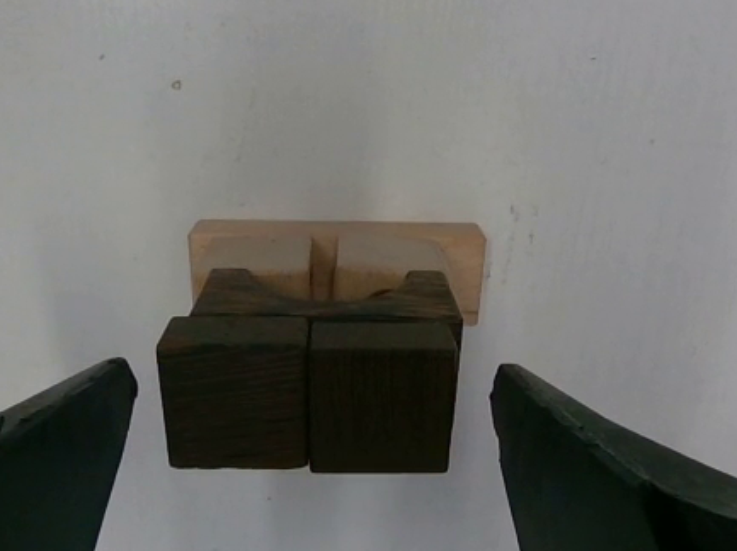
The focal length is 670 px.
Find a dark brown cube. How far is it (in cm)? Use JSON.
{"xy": [230, 371], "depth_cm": 13.2}
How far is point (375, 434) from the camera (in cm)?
13.8
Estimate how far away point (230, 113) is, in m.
0.200
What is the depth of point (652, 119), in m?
0.198
